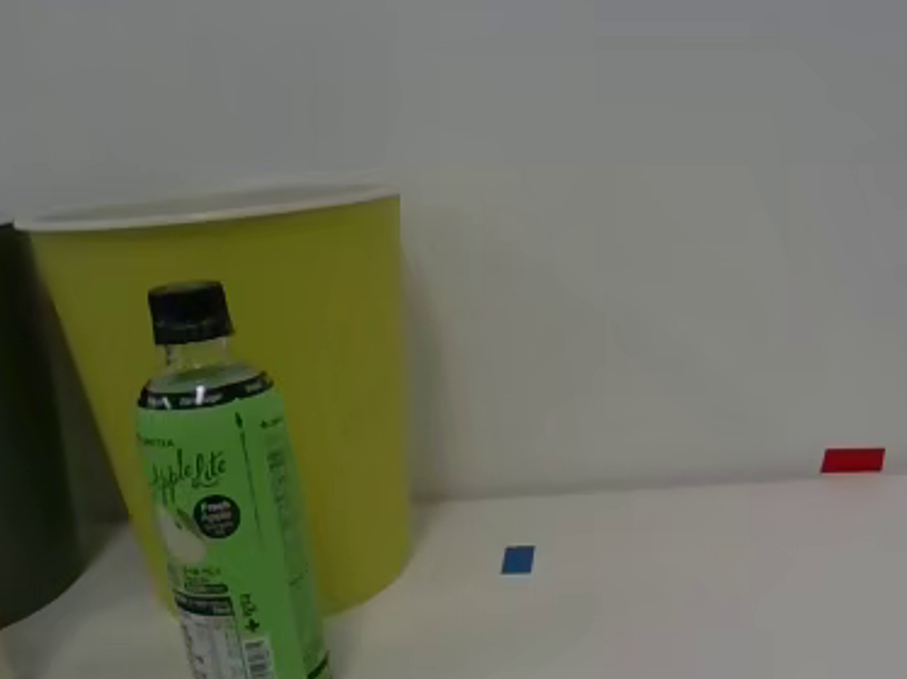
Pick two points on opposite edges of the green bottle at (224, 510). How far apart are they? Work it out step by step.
Physical span: about 5.9 cm
Edge pixels: (159, 524), (299, 494)
Span in pixels = sqrt((299 - 159)^2 + (524 - 494)^2) = 143 px
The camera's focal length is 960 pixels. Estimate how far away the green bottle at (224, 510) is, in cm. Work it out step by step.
Depth = focal length * physical span / span in pixels = 960 * 5.9 / 143 = 39.6 cm
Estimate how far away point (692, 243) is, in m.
0.630
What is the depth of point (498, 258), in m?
0.633
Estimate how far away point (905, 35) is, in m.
0.577
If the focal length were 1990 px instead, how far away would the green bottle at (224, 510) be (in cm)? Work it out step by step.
Depth = focal length * physical span / span in pixels = 1990 * 5.9 / 143 = 82.1 cm
